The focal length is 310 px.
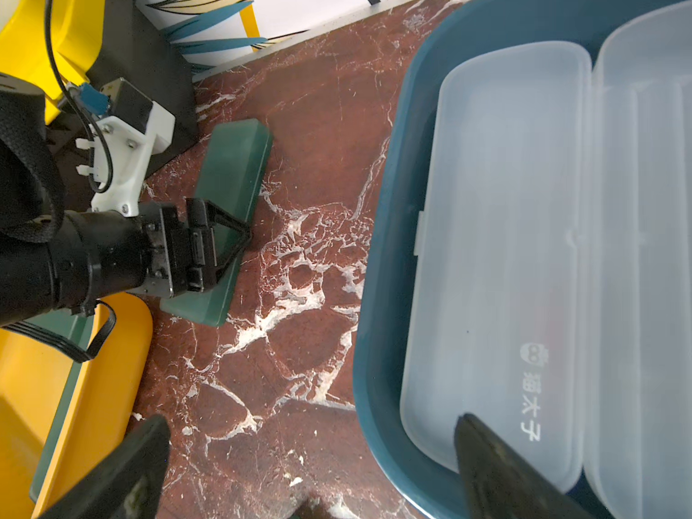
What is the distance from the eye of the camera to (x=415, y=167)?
187 millimetres

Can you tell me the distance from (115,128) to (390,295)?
0.704ft

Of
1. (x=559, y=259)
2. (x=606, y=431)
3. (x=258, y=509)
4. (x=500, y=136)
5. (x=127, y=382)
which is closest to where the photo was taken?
(x=606, y=431)

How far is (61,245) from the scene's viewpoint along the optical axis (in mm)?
160

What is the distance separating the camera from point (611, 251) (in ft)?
0.50

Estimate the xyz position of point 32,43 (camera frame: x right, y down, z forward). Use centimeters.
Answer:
(-25.9, -16.7, 22.0)

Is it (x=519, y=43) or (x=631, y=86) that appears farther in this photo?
(x=519, y=43)

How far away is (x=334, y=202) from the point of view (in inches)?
10.68

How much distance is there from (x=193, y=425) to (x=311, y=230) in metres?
0.20

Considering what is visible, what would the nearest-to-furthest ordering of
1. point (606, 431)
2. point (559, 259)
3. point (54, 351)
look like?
point (606, 431)
point (559, 259)
point (54, 351)

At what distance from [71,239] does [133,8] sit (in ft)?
1.03

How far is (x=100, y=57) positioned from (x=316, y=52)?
206 mm

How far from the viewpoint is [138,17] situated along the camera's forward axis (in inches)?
12.87

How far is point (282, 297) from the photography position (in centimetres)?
26.7

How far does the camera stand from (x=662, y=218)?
0.484 feet

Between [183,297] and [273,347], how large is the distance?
0.324 feet

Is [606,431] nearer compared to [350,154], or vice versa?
[606,431]

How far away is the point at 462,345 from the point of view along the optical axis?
6.40 inches

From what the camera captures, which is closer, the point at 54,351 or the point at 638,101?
the point at 638,101

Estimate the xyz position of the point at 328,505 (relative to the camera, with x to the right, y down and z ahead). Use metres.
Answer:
(-0.013, 0.158, 0.213)

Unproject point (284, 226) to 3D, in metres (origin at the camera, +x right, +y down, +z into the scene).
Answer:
(-0.059, -0.030, 0.285)

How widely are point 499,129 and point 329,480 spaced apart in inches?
9.30

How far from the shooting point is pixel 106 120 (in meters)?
0.19
